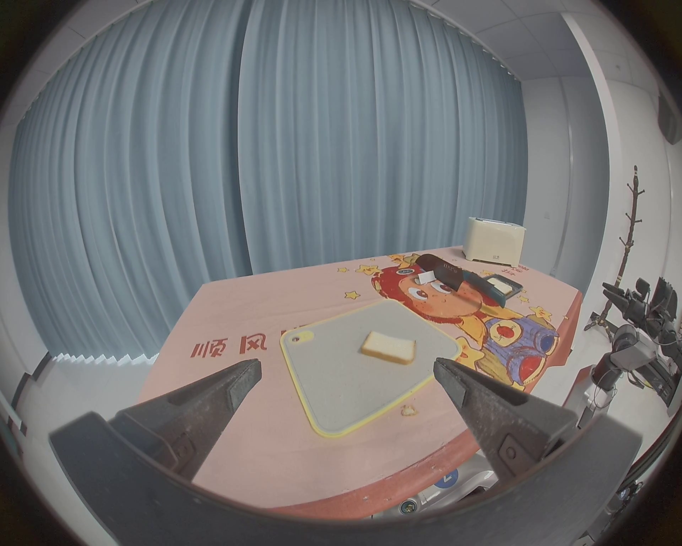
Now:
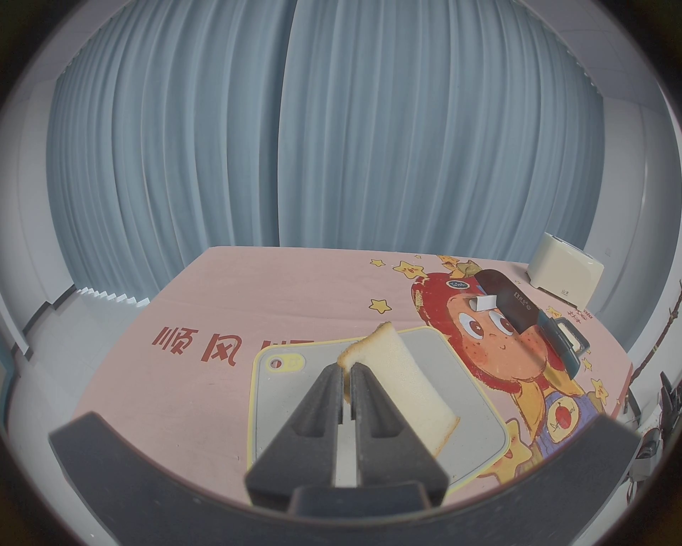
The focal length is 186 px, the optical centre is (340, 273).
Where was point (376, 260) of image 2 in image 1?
[341, 268]
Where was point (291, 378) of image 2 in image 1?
[308, 344]
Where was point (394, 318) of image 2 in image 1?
[363, 299]
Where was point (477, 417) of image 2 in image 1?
[432, 338]
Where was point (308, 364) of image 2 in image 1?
[316, 334]
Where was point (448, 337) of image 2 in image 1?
[402, 302]
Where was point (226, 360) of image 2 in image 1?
[259, 348]
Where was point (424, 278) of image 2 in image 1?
[379, 273]
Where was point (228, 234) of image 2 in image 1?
[202, 275]
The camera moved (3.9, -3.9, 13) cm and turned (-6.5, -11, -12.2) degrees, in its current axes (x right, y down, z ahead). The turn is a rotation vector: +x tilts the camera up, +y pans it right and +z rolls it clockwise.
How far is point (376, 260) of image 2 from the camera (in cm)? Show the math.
Same point in image 1: (341, 268)
Lens distortion: small
Without the rotation = (341, 268) rotated by (6.5, 11, 12.2) degrees = (381, 251)
Parallax in y = 251 - 260 = -9 px, too small to triangulate
Depth ~ 46.0 cm
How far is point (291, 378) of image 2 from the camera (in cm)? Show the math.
Same point in image 1: (308, 344)
Lens distortion: too large to triangulate
Depth ~ 18.2 cm
